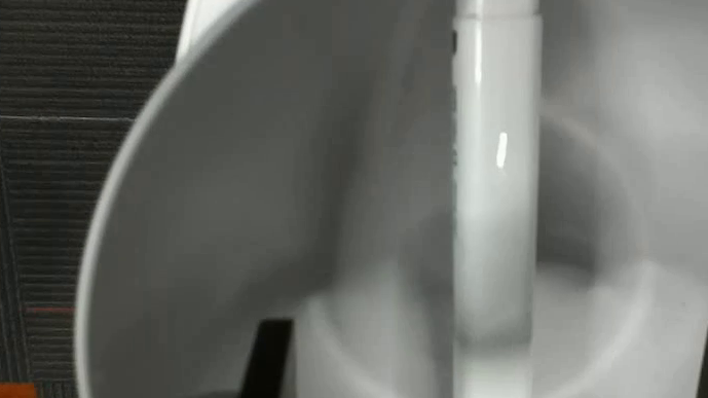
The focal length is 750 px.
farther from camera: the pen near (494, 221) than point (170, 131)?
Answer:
yes
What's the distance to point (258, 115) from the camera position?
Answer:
approximately 15.3 centimetres
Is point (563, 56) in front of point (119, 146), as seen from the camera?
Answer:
yes
